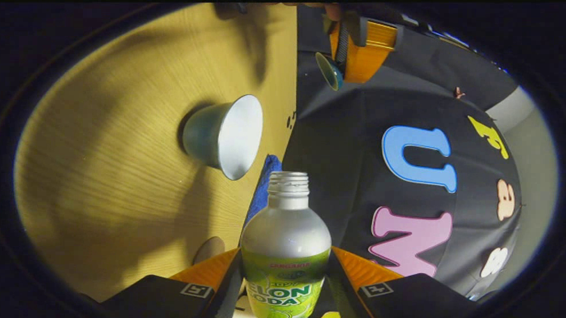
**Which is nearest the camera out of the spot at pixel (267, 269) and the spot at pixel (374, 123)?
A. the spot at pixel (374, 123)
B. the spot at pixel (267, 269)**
B.

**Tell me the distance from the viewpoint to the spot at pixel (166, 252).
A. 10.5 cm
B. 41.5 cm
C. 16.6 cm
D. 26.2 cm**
A.

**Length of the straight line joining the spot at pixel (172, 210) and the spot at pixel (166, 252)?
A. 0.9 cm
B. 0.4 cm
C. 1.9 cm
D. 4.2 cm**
D.

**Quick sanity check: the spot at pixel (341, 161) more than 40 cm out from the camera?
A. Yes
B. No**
A.

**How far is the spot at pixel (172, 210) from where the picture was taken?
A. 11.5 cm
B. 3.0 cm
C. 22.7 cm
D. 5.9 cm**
A.

